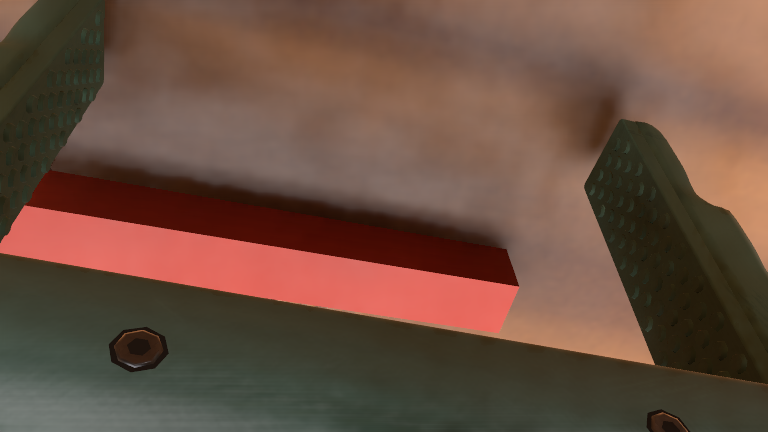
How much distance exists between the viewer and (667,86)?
0.163 m

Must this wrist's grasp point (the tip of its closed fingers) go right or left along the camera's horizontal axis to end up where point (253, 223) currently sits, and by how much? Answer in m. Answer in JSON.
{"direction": "left", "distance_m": 0.028}

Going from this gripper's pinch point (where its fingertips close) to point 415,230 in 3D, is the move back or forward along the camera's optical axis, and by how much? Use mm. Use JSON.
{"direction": "forward", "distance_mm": 31}

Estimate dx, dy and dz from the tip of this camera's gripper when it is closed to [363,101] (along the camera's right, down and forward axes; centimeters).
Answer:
(-0.1, -0.1, 1.0)

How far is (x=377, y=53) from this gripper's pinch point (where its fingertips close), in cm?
1.2

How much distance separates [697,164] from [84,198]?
151 mm

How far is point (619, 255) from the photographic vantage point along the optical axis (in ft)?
0.468

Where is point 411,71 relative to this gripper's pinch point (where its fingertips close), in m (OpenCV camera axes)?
(0.010, -0.008, 0.007)

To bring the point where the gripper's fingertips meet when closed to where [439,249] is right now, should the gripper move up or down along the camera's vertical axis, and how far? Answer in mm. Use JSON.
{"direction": "down", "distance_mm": 34}

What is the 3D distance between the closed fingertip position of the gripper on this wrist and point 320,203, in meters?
0.036

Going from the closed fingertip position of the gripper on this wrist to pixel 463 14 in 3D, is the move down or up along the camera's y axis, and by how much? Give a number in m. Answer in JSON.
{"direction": "up", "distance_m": 0.019}

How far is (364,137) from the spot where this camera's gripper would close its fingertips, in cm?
1.7

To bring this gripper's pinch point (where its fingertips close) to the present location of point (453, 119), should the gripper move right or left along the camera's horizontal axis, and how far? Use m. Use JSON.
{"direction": "right", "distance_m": 0.020}

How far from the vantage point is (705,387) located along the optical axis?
0.073 m

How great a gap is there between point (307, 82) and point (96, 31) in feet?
0.149

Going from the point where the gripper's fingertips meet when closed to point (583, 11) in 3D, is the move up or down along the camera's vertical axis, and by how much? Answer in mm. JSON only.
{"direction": "up", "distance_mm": 20}

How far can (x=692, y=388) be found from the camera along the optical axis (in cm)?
7.3

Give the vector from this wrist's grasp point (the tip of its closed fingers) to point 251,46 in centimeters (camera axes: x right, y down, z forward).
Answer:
(-2.6, -1.2, 0.1)

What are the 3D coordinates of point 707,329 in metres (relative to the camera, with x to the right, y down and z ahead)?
(0.052, 0.018, 0.111)

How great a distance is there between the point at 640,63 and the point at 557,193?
0.038 meters
